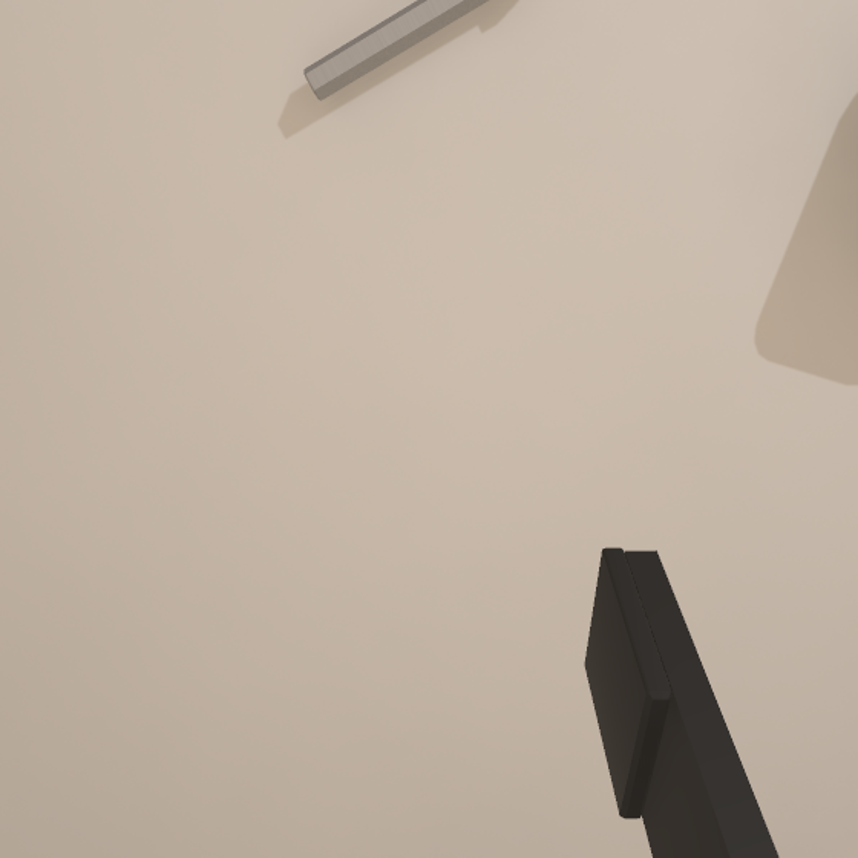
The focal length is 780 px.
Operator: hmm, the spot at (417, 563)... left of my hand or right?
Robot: Right.
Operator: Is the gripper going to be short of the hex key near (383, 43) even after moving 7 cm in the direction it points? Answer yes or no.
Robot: Yes.
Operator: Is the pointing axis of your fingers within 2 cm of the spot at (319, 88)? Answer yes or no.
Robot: No.
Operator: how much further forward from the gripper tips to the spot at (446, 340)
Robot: 0.112 m.
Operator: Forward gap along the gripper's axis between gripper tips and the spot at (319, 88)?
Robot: 0.125 m.
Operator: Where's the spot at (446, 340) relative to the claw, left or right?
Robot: Right.
